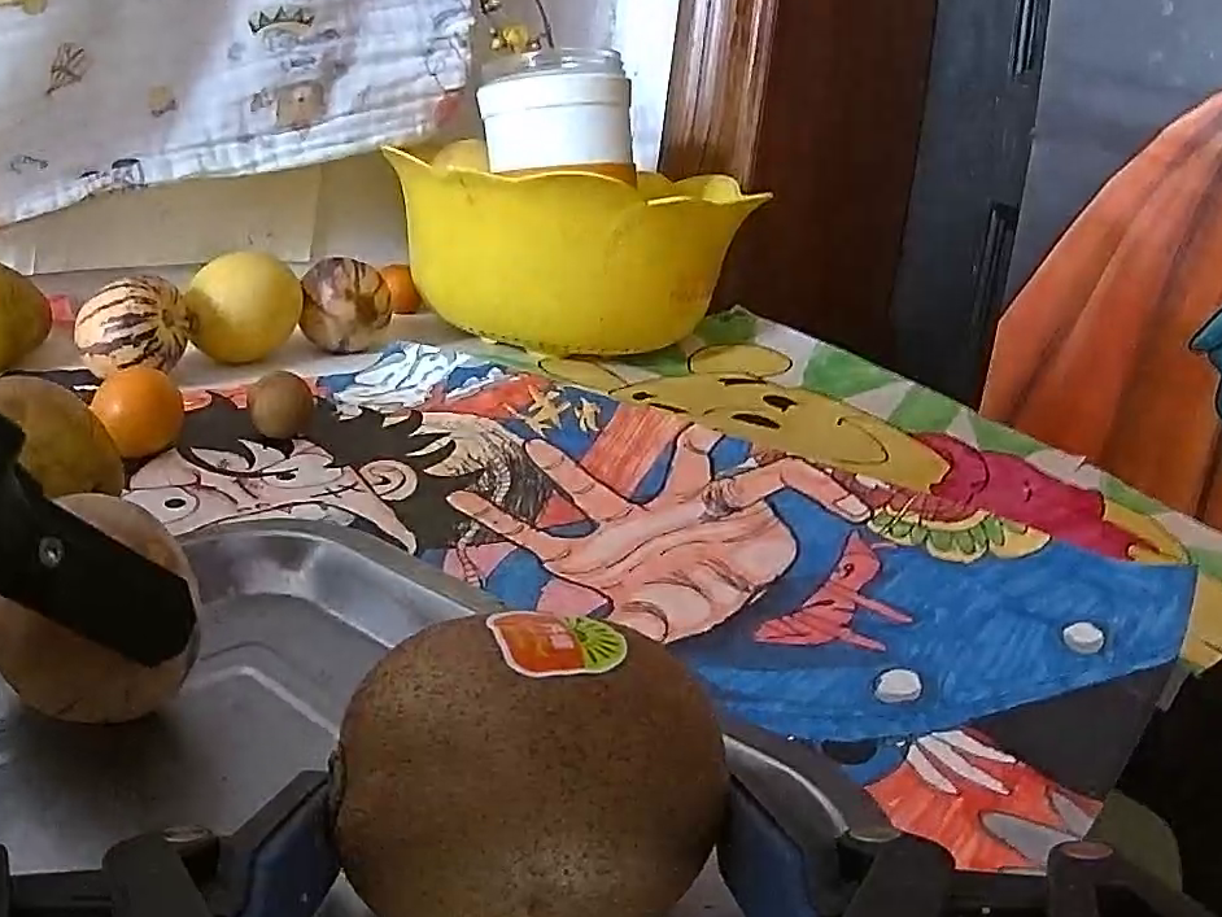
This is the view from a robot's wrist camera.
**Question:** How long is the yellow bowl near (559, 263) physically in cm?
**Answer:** Approximately 16.7 centimeters.

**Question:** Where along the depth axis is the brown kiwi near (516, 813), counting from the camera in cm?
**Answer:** I'd say 11.7 centimeters.

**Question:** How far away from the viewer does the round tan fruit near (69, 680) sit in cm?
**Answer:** That's 17.7 centimeters.

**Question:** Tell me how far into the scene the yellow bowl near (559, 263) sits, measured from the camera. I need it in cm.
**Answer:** About 46.4 centimeters from the camera.

